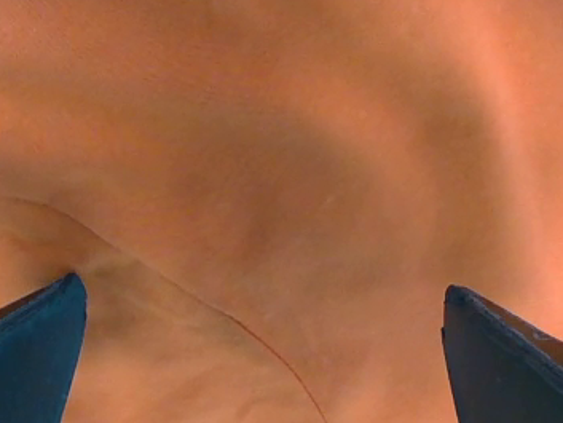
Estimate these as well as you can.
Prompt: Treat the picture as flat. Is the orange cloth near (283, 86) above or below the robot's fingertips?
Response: above

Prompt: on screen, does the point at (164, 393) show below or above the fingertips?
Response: below

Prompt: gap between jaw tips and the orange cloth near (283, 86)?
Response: 4.9 cm

